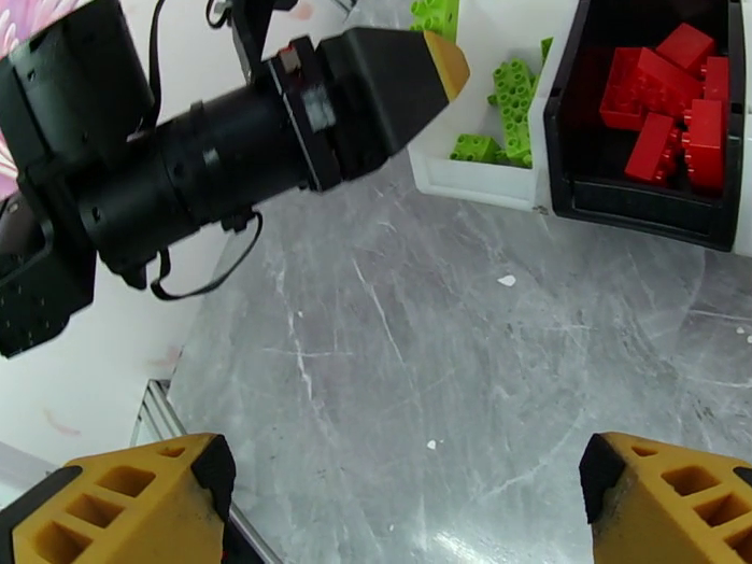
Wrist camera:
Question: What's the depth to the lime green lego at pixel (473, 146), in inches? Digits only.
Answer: 13.9

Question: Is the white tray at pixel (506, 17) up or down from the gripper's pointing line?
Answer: up

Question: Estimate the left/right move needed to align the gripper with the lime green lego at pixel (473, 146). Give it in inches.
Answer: 2.1 right

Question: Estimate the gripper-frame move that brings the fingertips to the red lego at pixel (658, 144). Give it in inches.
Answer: 6.1 right, then 1.0 up, then 7.1 forward

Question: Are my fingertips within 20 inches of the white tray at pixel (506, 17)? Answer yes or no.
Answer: Yes

